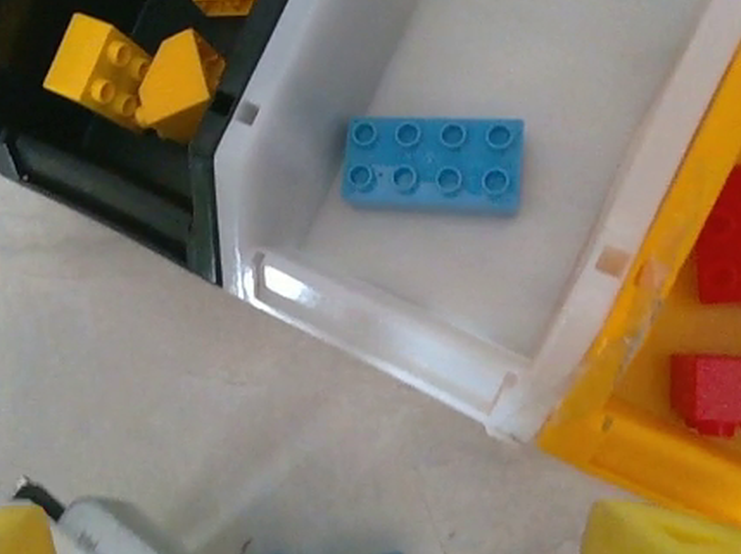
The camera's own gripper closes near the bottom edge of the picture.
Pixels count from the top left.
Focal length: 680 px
How far is it, along the gripper's heading, from the fingertips to the yellow bin at (676, 463) (mm)? No need to be exact. Number only.
83
Which is the closer one to the gripper tips, the blue brick or the black bin at (106, 178)?
blue brick
How much lateral travel brings the tool tip in line with the yellow bin at (676, 463) (mm)? No need to be exact. Number only. Positive means right.
104
from the fingertips, is the white bin at (451, 333) under 300mm away
Yes
